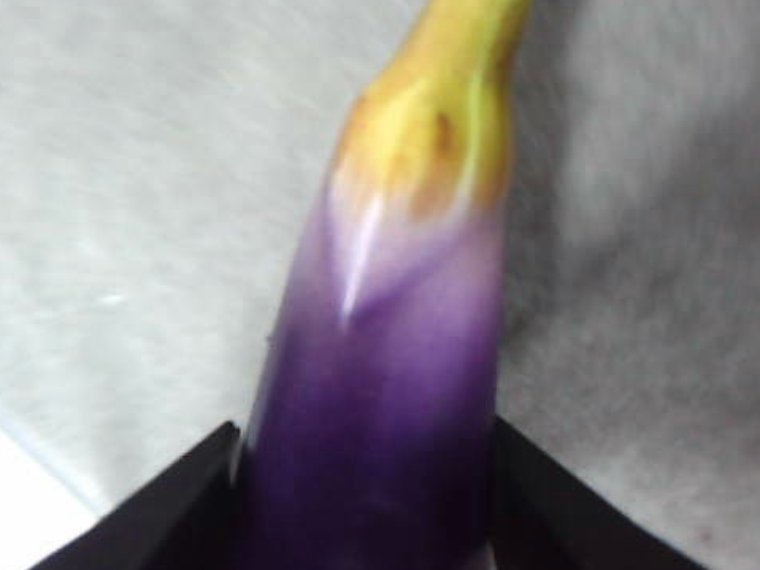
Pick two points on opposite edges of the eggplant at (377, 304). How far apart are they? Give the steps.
True size ≈ 2.9 cm
Opposite edges: (285, 297), (500, 315)
Size in pixels = sqrt((500 - 285)^2 + (315 - 297)^2) = 216 px
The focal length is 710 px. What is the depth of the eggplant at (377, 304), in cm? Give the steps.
Distance = focal length * true size / size in pixels = 710 * 2.9 / 216 = 9.5 cm
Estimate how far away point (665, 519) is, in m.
0.121
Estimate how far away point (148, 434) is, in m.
0.147
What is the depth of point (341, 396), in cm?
8.8
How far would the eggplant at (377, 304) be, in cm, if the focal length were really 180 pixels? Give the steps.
Distance = focal length * true size / size in pixels = 180 * 2.9 / 216 = 2.4 cm
